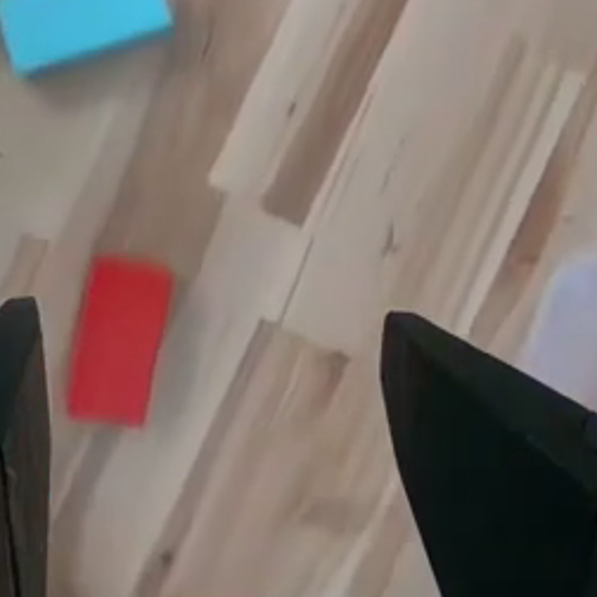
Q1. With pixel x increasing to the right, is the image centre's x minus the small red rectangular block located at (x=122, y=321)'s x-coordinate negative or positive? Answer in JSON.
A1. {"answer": "positive"}

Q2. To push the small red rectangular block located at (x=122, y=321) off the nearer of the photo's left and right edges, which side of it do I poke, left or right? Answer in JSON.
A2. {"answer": "right"}

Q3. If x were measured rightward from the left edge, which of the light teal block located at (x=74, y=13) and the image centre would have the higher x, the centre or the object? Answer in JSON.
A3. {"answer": "the centre"}

